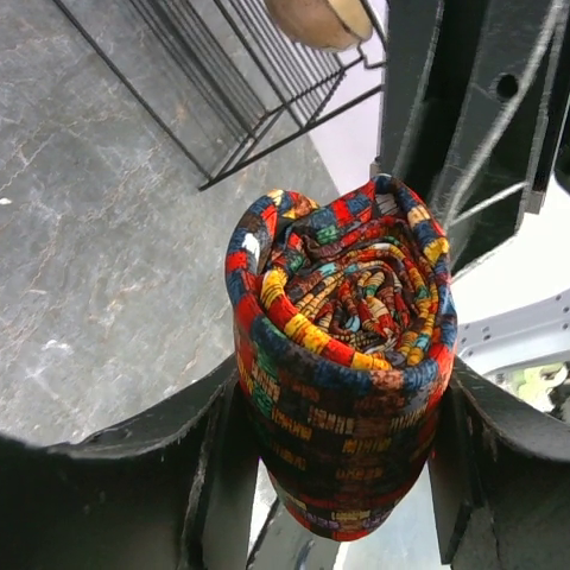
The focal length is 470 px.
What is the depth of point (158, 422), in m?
0.081
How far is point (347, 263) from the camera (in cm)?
10.8
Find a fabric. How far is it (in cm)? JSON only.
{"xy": [339, 291], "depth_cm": 10.6}
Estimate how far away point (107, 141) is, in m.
0.410
